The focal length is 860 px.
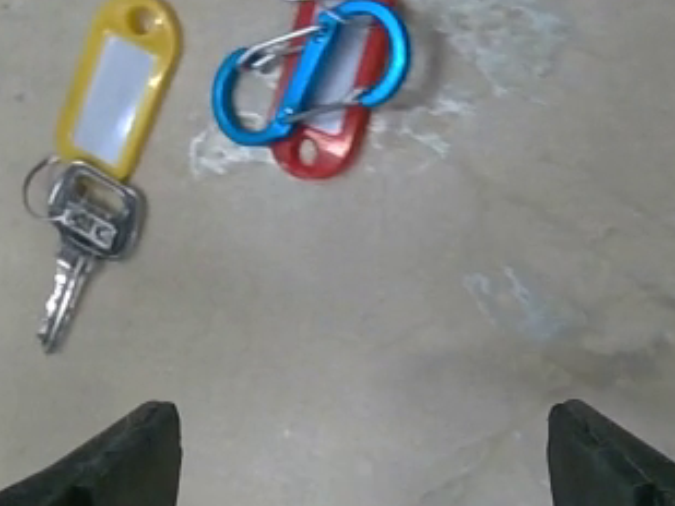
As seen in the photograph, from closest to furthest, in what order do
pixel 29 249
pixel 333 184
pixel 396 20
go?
pixel 396 20
pixel 333 184
pixel 29 249

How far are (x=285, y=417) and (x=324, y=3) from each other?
0.098m

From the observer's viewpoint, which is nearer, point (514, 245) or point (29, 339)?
point (514, 245)

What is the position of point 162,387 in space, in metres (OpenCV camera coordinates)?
(-0.045, 0.035, 0.222)

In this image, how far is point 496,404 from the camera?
7.51 inches

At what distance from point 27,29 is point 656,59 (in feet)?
0.502

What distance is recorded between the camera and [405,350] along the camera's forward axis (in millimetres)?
197

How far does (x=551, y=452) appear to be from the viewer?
0.481ft

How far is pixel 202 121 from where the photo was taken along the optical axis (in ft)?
0.689

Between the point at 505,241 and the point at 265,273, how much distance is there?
2.30 inches

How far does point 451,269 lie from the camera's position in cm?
19.2

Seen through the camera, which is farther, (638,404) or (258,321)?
(258,321)

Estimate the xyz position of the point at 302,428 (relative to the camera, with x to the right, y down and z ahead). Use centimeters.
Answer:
(-0.9, 4.3, 20.9)

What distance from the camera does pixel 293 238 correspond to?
0.205 m

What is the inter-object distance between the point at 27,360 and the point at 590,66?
165mm

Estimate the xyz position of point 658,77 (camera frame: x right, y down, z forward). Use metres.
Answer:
(0.064, -0.035, 0.172)

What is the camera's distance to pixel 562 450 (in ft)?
0.443

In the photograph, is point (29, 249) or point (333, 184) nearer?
point (333, 184)

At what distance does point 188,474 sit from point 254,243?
0.065 meters

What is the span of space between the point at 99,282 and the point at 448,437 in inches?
3.90

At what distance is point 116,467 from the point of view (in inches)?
4.34

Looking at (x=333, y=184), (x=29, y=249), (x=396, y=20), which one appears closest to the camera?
(x=396, y=20)

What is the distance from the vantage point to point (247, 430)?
215 millimetres
